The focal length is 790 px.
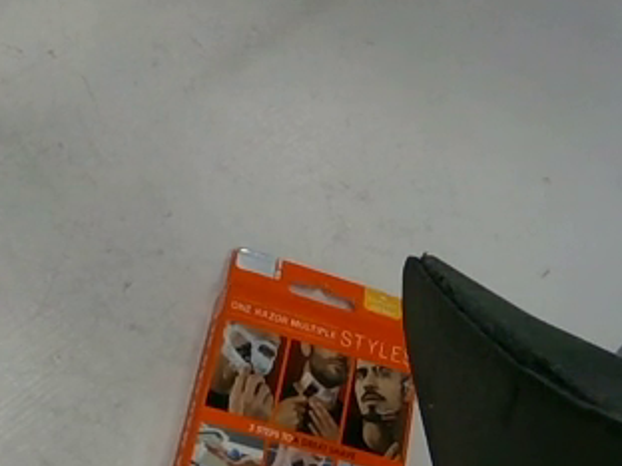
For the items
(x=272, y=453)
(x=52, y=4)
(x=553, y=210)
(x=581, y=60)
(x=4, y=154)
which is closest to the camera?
(x=272, y=453)

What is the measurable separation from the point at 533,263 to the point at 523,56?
13.6 centimetres

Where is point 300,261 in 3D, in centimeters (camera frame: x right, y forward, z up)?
(-0.6, 40.7, -1.4)

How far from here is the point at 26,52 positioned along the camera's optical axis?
0.392 m

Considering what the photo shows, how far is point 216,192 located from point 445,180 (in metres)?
0.134

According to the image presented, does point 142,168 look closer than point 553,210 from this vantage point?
Yes

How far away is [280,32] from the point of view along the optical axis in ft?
1.466

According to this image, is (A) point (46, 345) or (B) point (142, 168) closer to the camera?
(A) point (46, 345)

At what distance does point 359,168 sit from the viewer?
43.6 cm

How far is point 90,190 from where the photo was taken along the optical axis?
38.1 centimetres

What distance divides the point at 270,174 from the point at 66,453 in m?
0.171

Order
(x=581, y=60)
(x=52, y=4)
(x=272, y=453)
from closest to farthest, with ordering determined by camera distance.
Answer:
(x=272, y=453), (x=52, y=4), (x=581, y=60)

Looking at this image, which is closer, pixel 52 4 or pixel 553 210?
pixel 52 4

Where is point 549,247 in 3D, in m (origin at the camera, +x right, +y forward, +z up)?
(0.133, 0.460, -0.008)

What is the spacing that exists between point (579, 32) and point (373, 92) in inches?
6.36

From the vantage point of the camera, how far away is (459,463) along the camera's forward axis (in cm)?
12.1

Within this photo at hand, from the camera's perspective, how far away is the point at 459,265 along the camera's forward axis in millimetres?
438

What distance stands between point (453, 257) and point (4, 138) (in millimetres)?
244

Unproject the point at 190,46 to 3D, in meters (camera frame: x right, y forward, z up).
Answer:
(-0.067, 0.425, 0.103)

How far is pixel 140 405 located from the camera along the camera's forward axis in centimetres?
35.9

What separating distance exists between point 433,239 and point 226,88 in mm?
140

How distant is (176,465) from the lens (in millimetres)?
348

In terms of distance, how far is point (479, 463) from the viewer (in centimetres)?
11.2
